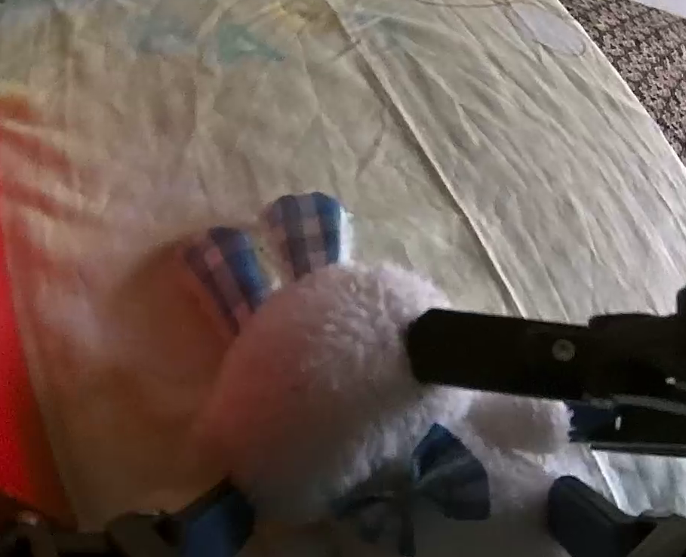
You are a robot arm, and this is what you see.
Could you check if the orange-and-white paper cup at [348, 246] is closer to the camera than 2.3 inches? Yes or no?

This image doesn't seem to have an orange-and-white paper cup in it.

What's the distance from my viewpoint to the white plush bunny at [346, 389]? Reply in plain English.

Somewhere near 4.7 inches.

